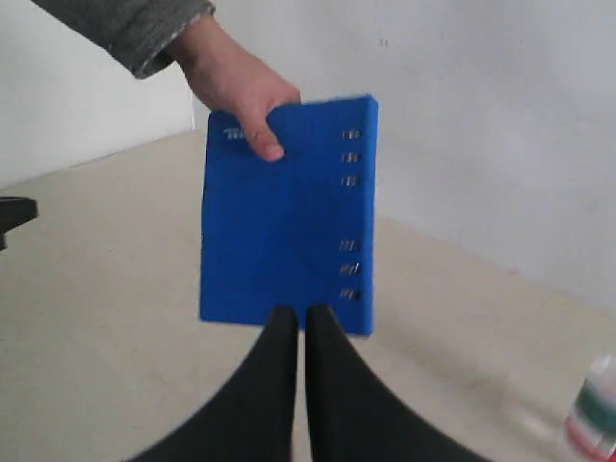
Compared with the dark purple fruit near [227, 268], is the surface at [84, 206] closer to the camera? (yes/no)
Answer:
I can't find the dark purple fruit in this picture.
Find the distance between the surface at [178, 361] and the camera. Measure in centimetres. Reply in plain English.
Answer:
That's 59.4 centimetres.
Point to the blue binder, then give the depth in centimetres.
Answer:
[284, 221], 33.6 centimetres
